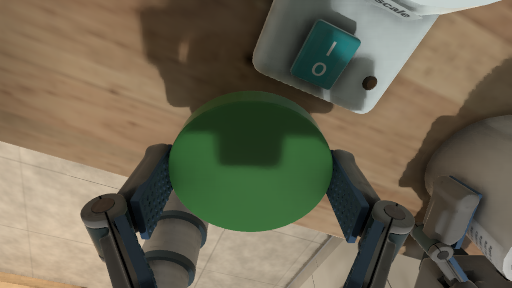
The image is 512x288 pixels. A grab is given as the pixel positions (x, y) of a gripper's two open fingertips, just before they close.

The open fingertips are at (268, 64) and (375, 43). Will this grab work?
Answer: Yes

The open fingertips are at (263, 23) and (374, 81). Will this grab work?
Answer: Yes

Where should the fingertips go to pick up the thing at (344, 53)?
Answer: [[279, 36], [360, 72]]

